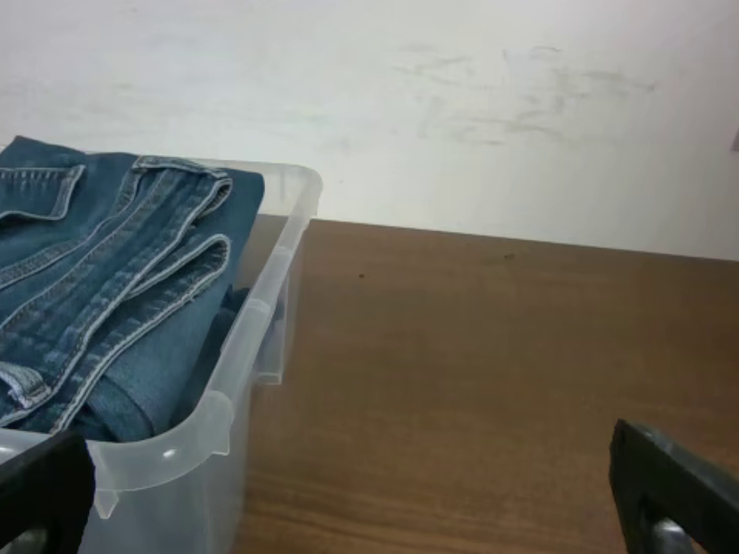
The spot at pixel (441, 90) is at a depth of 21.4 inches.
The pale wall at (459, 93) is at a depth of 21.3 inches.
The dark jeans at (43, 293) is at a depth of 8.8 inches.
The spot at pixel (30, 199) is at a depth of 12.4 inches.
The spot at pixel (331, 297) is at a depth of 18.4 inches.
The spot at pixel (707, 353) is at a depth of 17.4 inches.
